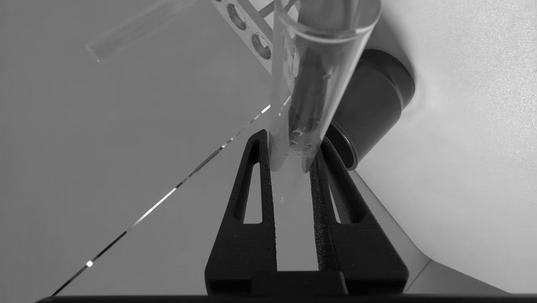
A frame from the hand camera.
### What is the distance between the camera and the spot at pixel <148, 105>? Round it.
16in.

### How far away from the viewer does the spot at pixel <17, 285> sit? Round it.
14in.

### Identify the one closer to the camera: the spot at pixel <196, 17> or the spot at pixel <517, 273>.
The spot at pixel <517, 273>.

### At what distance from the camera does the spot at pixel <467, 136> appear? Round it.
9in.

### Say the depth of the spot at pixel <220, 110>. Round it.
17in.

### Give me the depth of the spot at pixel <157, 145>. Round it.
16in.

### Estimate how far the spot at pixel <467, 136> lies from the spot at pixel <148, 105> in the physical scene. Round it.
15in.

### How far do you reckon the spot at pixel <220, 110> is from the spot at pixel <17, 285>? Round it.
14in.

